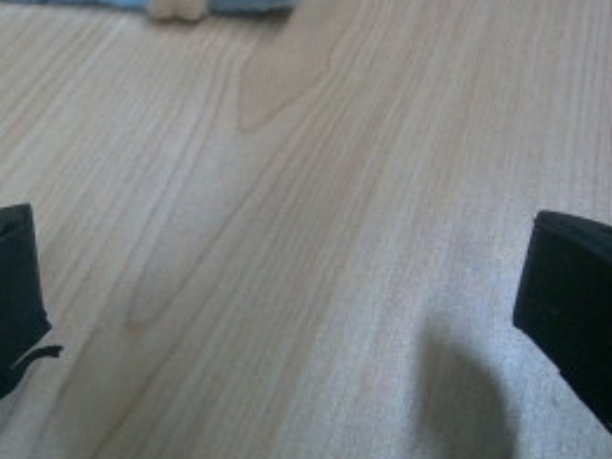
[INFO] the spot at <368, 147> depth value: 5.3 inches
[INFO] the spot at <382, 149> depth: 5.3 inches
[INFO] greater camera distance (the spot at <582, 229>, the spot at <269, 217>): the spot at <269, 217>
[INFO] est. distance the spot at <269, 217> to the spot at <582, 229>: 2.4 inches
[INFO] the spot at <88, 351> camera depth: 3.9 inches
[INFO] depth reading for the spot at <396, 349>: 4.2 inches
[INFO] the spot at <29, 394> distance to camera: 3.7 inches
